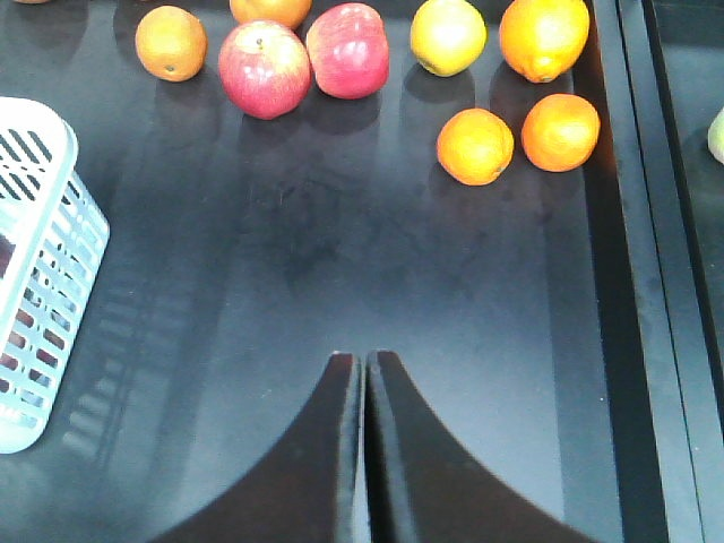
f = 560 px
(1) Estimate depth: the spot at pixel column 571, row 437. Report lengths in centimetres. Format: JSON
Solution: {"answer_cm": 47.5}
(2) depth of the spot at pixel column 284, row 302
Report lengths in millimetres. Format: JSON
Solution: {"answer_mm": 526}
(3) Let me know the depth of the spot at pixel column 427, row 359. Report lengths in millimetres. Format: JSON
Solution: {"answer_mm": 504}
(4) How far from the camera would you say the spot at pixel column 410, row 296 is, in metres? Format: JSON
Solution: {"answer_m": 0.529}
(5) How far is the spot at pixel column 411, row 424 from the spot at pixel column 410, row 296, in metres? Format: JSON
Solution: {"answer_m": 0.444}
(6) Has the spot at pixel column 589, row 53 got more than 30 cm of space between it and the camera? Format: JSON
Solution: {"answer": true}
